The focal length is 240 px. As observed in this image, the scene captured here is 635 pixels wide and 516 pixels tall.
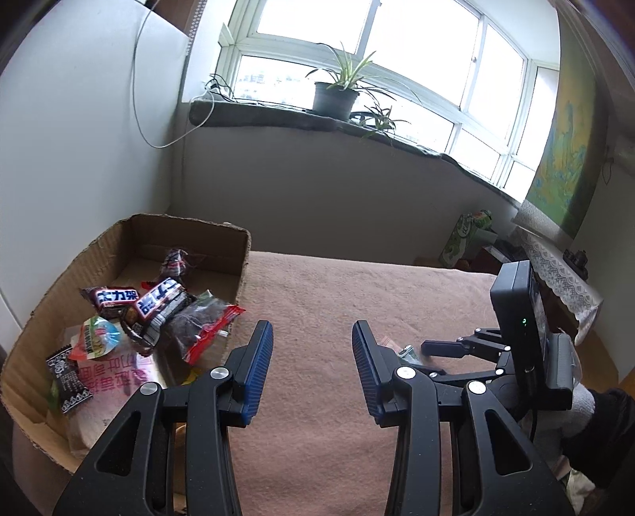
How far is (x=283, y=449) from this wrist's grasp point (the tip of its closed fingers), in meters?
0.104

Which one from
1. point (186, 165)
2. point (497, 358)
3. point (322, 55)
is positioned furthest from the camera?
point (322, 55)

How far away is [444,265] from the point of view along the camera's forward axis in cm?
100.9

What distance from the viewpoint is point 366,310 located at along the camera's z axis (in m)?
0.293

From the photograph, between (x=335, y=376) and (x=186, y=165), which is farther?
(x=186, y=165)

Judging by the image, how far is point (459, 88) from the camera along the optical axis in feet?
4.015

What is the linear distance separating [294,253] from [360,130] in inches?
18.40

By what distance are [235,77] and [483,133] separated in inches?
73.76

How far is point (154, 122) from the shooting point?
1.303 ft

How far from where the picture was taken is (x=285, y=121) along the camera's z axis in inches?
23.39

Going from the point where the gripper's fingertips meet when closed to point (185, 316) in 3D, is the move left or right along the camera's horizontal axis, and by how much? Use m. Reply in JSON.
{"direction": "left", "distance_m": 0.090}

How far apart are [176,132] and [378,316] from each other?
2.239 feet

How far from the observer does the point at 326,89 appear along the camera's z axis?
0.610m

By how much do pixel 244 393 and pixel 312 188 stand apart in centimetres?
71.3

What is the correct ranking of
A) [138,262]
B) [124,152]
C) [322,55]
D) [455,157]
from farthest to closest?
[455,157] > [322,55] > [124,152] > [138,262]

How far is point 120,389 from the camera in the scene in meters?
0.101

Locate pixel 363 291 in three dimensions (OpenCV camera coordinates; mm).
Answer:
(68, 37, 321)

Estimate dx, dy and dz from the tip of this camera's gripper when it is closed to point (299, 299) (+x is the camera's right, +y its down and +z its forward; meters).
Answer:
(-0.016, 0.006, 0.150)

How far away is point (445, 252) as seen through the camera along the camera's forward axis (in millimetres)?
1011

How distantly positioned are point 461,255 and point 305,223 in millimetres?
682

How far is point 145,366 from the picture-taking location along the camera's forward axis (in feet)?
0.414

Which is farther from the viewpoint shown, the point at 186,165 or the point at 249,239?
the point at 186,165

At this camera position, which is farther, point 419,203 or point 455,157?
point 455,157

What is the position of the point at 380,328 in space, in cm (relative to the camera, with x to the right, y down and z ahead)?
(7.8, 7.6, 27.2)

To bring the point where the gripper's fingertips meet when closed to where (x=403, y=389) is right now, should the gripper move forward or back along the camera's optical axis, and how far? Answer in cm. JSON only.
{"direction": "back", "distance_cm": 6.1}

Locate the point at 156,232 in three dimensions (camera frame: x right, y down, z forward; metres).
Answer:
(-0.187, -0.038, 0.249)

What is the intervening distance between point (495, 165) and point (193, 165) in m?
2.374
